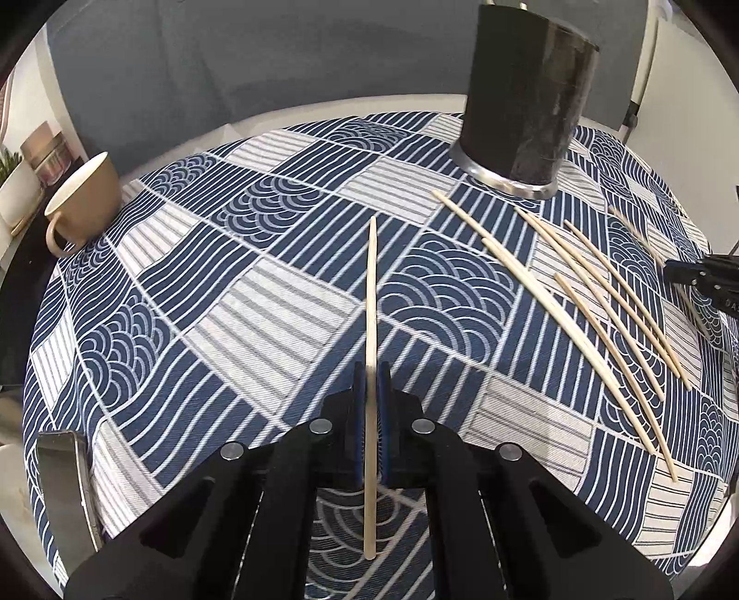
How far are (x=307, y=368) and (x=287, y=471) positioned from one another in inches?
2.99

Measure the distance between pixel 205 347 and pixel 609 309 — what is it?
0.853ft

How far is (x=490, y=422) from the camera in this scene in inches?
4.61

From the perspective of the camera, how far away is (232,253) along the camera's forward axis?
174mm

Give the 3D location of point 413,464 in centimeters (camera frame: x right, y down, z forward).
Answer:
(1.2, 4.4, 6.7)

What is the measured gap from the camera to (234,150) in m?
0.25

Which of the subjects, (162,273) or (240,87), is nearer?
(162,273)

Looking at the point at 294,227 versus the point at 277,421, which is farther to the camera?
the point at 294,227

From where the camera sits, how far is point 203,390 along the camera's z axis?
0.12m

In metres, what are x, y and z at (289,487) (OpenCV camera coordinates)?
(-0.018, 0.043, 0.053)

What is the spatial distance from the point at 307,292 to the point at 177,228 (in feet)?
0.46

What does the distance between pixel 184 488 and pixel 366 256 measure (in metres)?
0.15

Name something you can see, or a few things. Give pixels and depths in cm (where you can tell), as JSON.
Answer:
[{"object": "pale wooden chopstick", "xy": [371, 300], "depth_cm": 14.9}, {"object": "beige cup", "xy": [83, 203]}]

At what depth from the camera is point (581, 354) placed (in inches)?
5.29

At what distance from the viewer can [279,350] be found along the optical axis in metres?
0.14

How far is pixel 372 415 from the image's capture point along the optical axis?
0.354 ft

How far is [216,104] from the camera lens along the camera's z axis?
0.27 metres

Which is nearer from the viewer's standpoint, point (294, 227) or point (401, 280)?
point (401, 280)
